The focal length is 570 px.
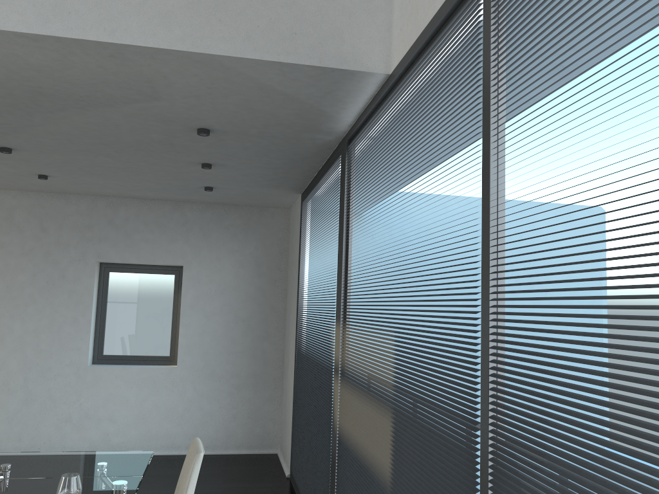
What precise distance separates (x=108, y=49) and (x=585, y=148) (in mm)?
2135

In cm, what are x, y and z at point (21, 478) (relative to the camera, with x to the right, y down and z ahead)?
(-146, 110, 270)

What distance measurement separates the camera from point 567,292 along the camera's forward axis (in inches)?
48.7

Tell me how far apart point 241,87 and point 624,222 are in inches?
88.9

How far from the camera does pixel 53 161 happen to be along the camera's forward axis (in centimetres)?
467

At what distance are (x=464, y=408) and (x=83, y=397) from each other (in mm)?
5205

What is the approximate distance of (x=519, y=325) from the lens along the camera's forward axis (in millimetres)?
1424

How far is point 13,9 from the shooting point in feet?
7.91

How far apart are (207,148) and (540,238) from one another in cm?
316

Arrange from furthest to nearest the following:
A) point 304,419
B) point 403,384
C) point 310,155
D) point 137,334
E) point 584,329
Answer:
point 137,334 → point 304,419 → point 310,155 → point 403,384 → point 584,329

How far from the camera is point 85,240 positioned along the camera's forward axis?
6.06m

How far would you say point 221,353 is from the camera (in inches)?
245

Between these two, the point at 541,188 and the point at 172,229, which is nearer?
the point at 541,188

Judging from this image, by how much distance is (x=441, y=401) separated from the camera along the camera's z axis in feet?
6.16

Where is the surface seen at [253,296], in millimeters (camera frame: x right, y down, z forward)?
(-847, 547, 6338)

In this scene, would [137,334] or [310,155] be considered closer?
[310,155]

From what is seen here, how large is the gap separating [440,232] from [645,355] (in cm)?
108

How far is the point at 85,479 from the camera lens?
8.92 feet

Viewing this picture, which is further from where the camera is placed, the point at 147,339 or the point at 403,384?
the point at 147,339

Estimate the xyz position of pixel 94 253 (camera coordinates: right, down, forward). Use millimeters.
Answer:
(-2500, 72, 6067)

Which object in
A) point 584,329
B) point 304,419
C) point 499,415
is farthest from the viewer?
point 304,419

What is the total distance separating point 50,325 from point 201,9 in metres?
4.49

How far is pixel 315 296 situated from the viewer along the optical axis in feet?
15.0
